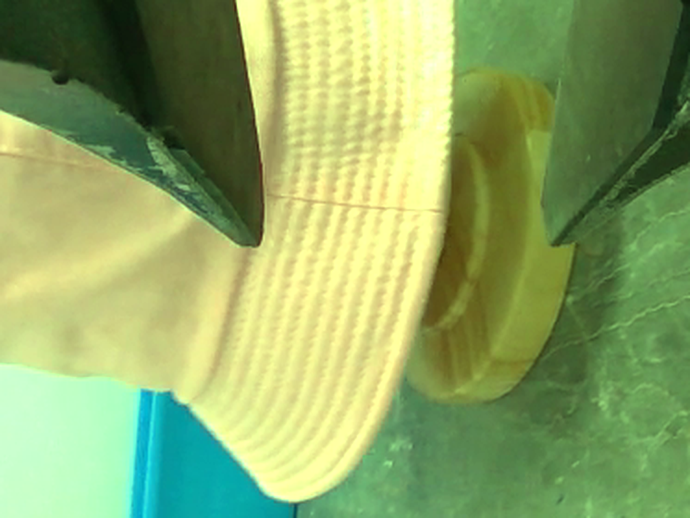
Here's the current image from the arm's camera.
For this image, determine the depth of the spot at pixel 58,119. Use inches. around 3.5 in
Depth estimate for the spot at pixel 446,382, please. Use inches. around 12.4 in
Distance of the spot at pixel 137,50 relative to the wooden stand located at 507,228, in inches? around 8.5 in
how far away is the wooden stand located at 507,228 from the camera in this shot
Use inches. around 11.0 in
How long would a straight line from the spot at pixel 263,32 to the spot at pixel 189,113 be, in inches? around 5.5 in
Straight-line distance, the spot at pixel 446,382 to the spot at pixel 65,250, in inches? around 6.7 in
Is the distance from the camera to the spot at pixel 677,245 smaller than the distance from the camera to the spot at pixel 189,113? no
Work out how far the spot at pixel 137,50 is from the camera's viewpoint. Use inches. around 3.2 in
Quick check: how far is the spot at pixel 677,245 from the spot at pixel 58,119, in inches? around 7.5 in
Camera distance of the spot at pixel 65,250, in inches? around 8.6 in
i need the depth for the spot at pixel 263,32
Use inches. around 9.1 in
